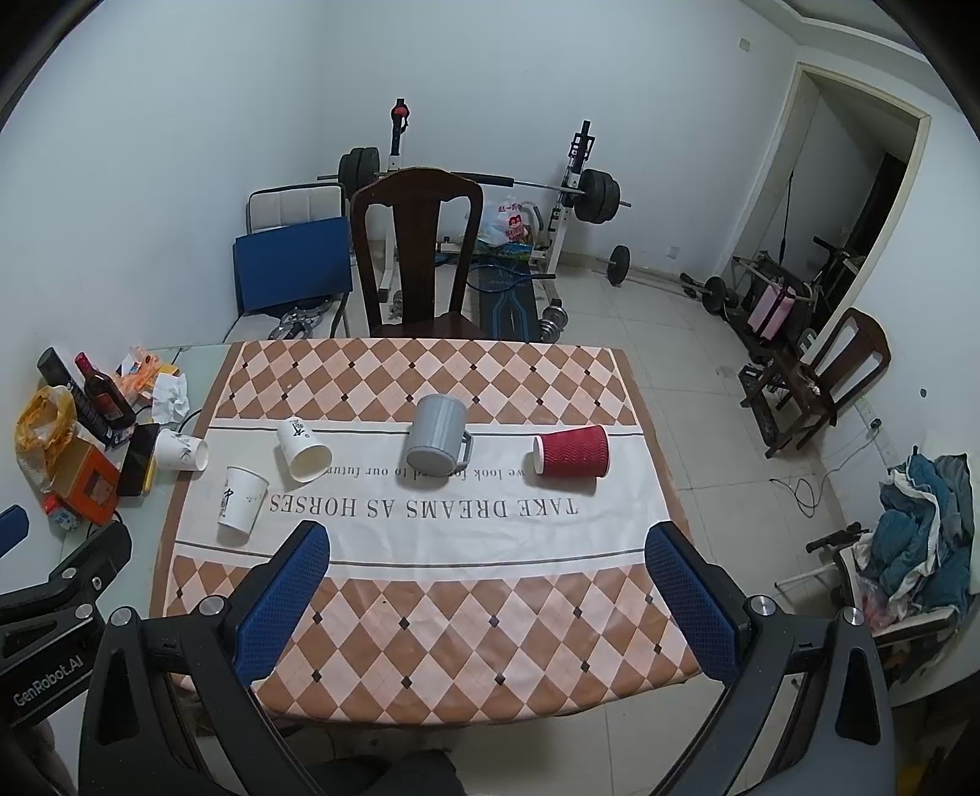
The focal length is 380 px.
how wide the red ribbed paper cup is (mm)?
75

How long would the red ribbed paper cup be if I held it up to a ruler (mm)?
115

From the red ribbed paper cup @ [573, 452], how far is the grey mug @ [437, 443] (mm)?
200

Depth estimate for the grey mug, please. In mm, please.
516

